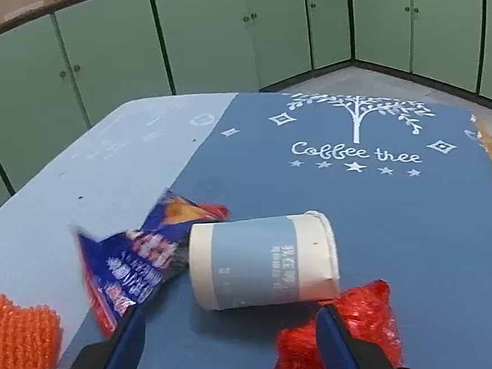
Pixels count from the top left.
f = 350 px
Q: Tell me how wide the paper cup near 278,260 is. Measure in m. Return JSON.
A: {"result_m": 0.046}
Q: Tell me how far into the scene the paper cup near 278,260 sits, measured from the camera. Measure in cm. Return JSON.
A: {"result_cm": 17.1}
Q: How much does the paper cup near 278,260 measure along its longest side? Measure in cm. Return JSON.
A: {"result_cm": 7.6}
